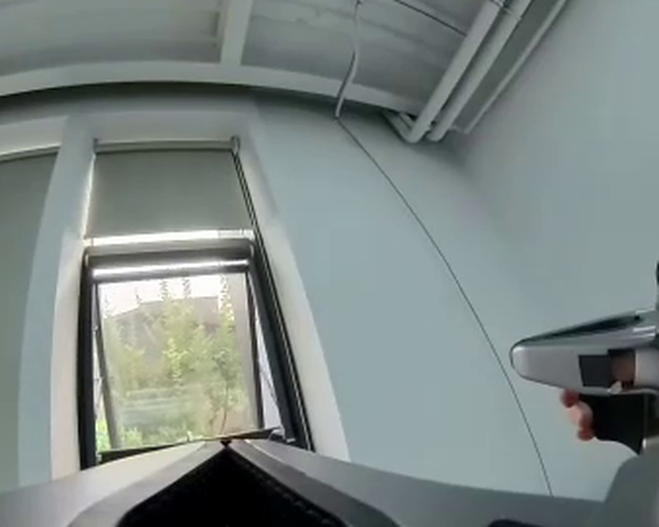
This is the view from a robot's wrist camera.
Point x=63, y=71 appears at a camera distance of 861 mm.
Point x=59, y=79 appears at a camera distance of 874 mm.
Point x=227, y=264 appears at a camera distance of 1188 mm.
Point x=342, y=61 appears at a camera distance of 1640 mm.
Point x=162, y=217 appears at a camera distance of 1092 mm.
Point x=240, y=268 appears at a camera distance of 1241 mm.
